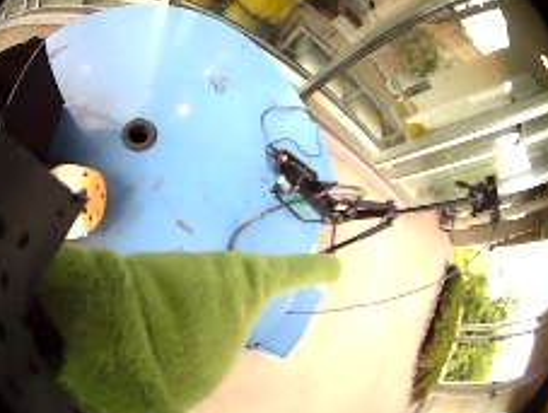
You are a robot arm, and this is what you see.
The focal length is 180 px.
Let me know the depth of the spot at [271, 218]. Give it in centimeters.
Approximately 45.5 centimeters.
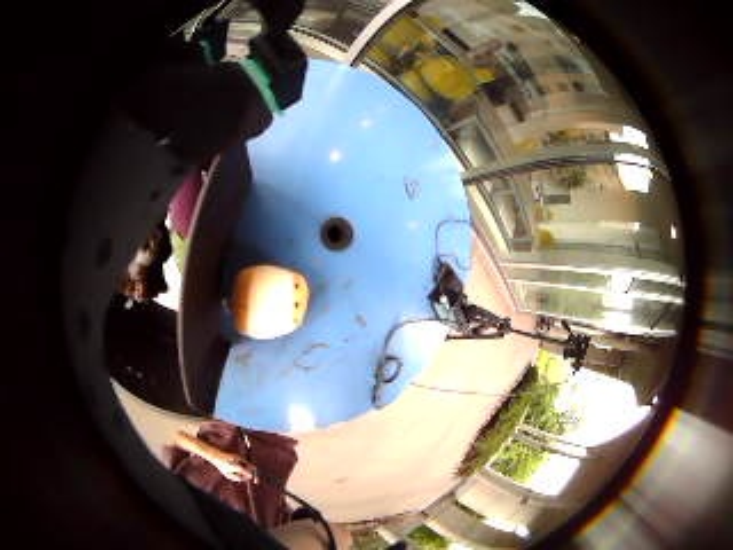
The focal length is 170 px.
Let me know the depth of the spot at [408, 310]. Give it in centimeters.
Approximately 46.1 centimeters.
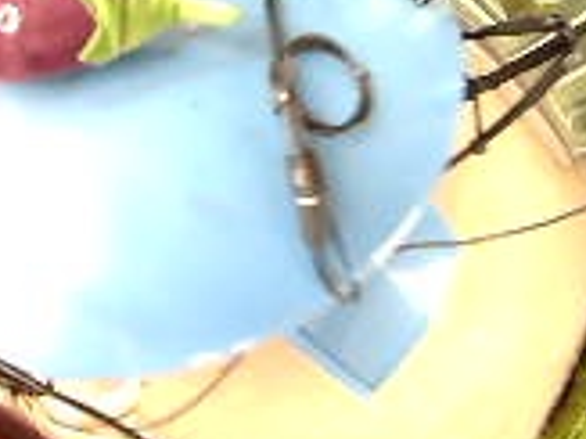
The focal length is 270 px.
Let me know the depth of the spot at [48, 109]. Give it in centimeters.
Approximately 12.0 centimeters.
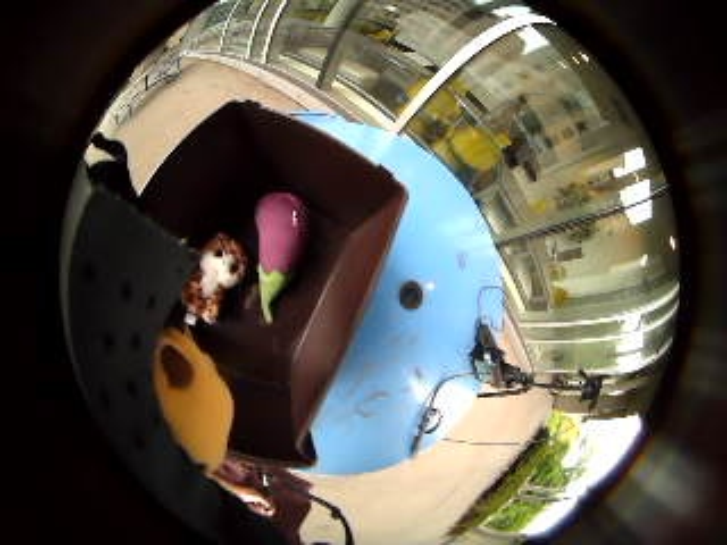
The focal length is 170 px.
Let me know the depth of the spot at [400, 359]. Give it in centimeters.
Approximately 38.2 centimeters.
